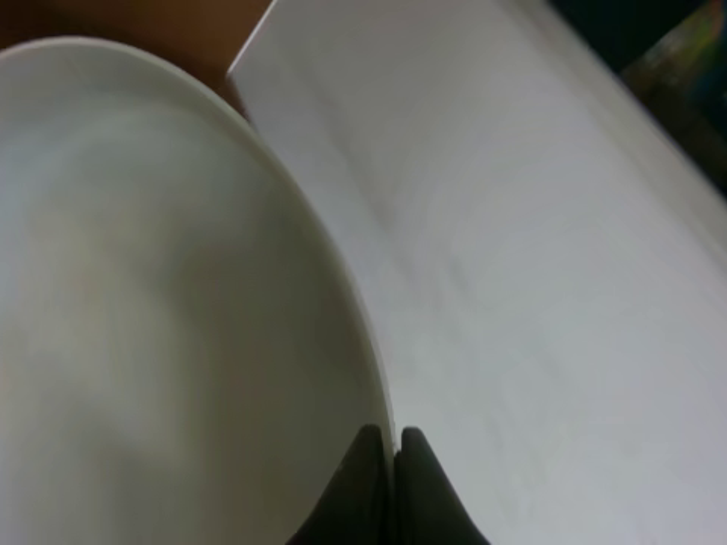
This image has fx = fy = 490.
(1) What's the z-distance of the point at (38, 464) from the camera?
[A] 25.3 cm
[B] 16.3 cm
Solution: B
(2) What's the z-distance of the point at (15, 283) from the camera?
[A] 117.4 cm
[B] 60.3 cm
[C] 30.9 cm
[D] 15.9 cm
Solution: D
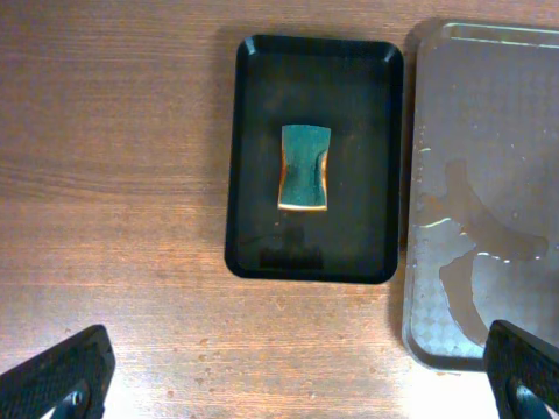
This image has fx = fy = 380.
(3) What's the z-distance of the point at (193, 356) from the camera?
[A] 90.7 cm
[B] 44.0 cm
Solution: B
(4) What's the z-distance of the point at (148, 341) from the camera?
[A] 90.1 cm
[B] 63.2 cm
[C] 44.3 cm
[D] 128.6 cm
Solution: C
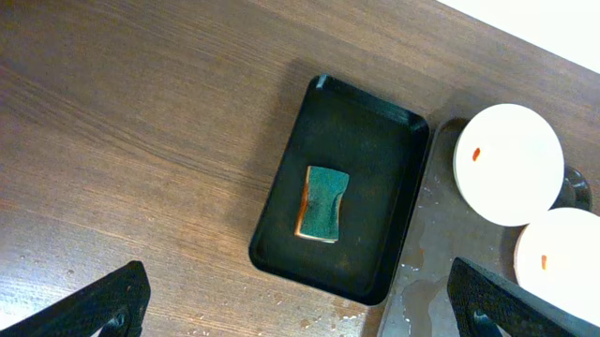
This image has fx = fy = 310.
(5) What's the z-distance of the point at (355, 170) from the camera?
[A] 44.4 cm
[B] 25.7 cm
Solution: A
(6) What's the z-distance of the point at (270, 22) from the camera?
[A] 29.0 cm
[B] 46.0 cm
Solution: B
